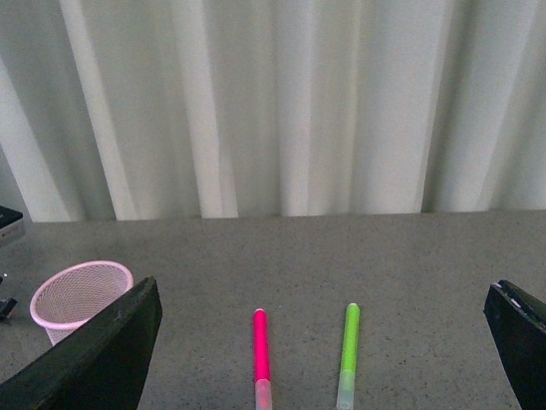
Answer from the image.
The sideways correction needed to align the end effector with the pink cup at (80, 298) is 22.2cm left.
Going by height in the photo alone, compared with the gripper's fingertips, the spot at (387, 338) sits lower.
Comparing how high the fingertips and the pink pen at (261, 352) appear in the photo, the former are higher.
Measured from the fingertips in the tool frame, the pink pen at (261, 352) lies 3.3cm left, 28.0cm down and 20.9cm forward.
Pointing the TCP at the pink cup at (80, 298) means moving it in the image down.
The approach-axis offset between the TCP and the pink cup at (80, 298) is 22.9cm.
